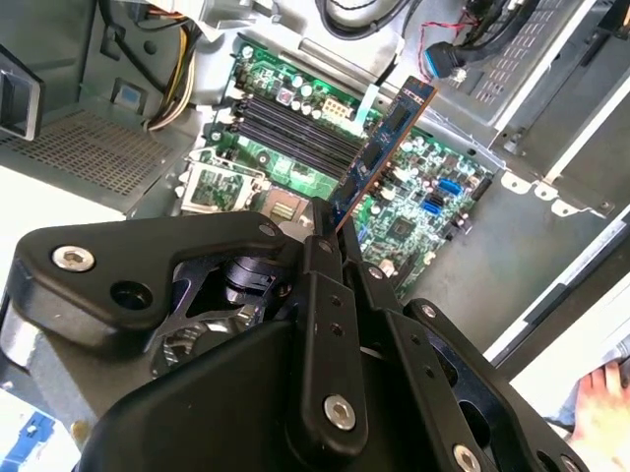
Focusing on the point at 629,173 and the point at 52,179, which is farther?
the point at 629,173

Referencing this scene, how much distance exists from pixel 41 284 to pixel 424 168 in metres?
0.324

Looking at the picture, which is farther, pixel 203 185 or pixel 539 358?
pixel 203 185

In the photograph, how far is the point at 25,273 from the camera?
0.209 feet

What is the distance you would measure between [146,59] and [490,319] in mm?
338

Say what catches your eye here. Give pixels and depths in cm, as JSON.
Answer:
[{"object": "ram", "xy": [384, 147], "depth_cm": 13.8}]

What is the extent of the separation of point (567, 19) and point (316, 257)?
0.588ft

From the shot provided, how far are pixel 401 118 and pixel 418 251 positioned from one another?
0.881 ft

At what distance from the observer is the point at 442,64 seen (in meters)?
0.268

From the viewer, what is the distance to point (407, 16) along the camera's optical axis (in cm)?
29.2

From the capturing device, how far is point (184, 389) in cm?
6.2

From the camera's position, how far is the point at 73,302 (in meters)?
0.063

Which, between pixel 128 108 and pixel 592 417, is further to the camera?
pixel 592 417

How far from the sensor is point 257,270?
4.29 inches

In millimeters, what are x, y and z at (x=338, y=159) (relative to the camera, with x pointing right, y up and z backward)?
(21, 65, -336)

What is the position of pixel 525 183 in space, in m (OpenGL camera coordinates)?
(0.110, 0.027, -0.202)

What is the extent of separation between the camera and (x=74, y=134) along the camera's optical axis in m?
0.253

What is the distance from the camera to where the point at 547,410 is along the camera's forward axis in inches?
30.88
